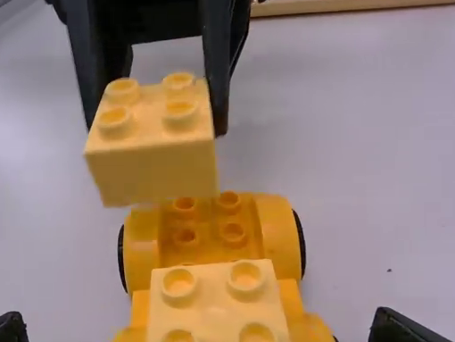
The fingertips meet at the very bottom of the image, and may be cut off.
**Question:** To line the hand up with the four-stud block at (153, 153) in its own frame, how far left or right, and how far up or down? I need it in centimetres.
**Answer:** left by 1.1 cm / up by 4.6 cm

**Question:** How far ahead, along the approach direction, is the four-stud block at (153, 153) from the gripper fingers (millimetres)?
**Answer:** 12 mm

